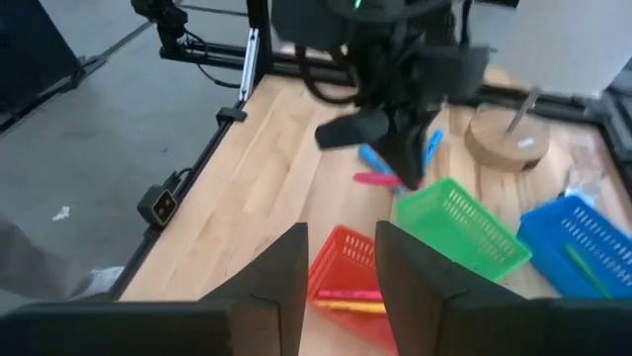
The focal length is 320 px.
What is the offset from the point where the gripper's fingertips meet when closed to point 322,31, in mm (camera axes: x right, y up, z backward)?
(-4, 118, -104)

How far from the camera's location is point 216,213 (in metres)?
0.51

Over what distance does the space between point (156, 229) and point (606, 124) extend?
33.82 inches

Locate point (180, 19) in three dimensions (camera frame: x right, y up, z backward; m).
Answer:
(-0.309, 0.372, -0.735)

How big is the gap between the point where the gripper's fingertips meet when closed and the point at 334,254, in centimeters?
35.0

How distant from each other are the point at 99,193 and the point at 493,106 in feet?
5.61

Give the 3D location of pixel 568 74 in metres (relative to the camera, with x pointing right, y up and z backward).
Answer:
(0.341, 0.140, -0.422)

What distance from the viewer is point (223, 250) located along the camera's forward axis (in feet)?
1.54

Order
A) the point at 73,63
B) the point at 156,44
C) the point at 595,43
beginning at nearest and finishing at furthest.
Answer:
the point at 595,43, the point at 73,63, the point at 156,44

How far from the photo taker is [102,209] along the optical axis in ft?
4.94

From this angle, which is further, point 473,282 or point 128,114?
point 128,114

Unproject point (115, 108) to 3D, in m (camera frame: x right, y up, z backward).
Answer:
(-1.245, 0.449, -1.990)

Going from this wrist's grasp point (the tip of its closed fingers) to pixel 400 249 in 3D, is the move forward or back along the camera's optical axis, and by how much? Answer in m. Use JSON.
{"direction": "back", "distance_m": 0.026}

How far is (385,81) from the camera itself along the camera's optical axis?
271 mm

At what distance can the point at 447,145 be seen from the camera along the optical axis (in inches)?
24.13

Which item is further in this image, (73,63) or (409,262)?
(73,63)

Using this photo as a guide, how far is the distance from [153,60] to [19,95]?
82.5cm

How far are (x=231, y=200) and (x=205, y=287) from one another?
147mm

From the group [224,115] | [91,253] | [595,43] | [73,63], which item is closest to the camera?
[595,43]

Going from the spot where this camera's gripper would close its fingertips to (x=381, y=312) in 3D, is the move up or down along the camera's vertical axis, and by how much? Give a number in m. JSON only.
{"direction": "down", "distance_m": 0.152}

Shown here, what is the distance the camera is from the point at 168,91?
2.11 meters

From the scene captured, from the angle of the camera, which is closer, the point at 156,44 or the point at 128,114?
the point at 128,114

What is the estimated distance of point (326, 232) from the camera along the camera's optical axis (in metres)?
0.49

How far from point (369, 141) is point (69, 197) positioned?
5.903ft

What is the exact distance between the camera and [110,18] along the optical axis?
107.28 inches

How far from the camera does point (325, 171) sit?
0.57 metres

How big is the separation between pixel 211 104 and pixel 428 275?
2.12 metres
